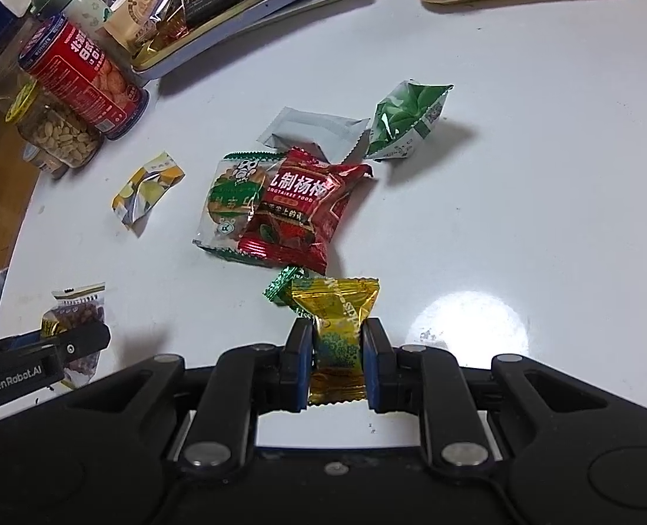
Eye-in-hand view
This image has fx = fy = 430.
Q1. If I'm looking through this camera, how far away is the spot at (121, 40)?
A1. About 16.1 in.

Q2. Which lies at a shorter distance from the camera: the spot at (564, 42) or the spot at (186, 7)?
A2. The spot at (564, 42).

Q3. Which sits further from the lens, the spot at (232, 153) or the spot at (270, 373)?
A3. The spot at (232, 153).

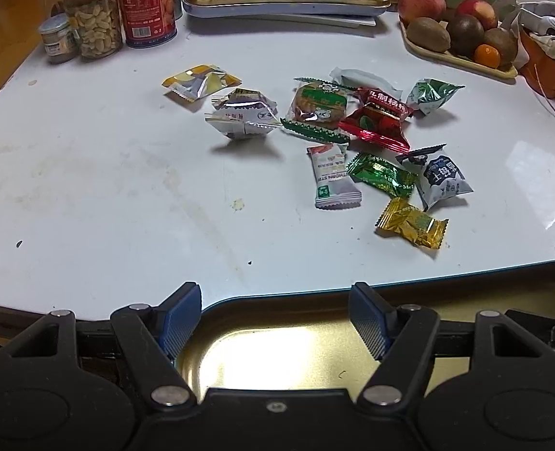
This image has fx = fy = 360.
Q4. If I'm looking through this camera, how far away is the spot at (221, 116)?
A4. About 11.2 in.

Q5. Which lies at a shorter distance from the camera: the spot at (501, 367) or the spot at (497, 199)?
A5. The spot at (501, 367).

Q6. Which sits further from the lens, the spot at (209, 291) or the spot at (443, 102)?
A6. The spot at (443, 102).

